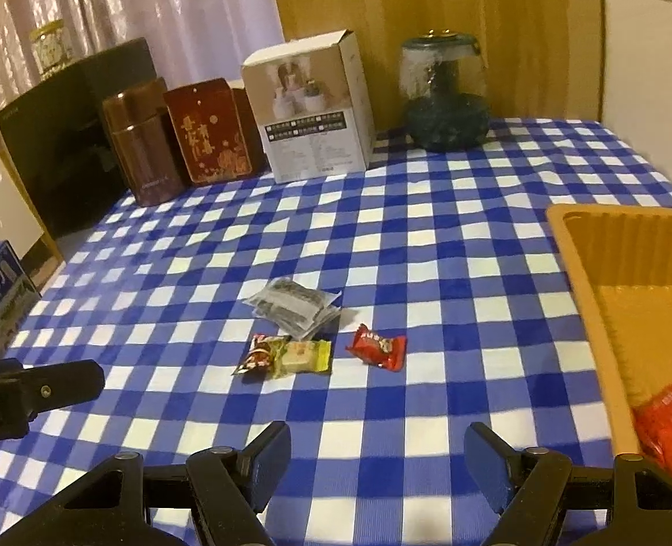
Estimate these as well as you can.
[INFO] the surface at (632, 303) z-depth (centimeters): 30
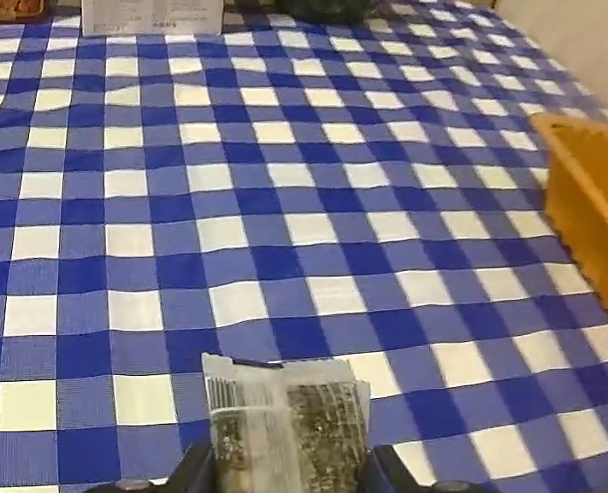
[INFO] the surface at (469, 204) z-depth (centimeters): 45
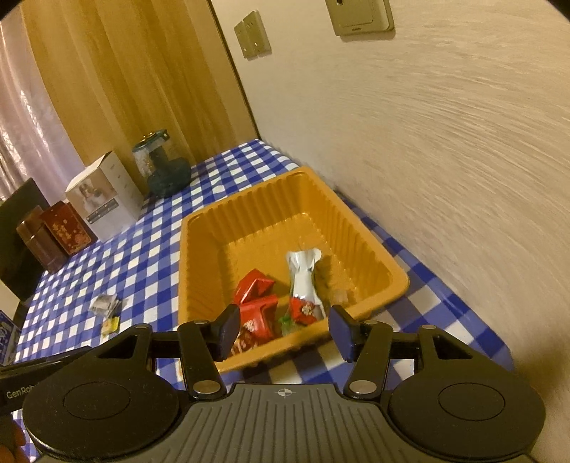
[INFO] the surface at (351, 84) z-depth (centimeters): 26
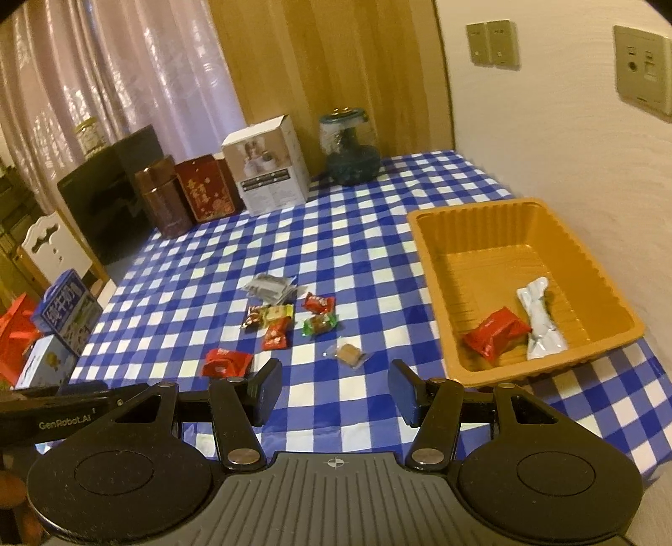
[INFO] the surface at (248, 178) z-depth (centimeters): 63
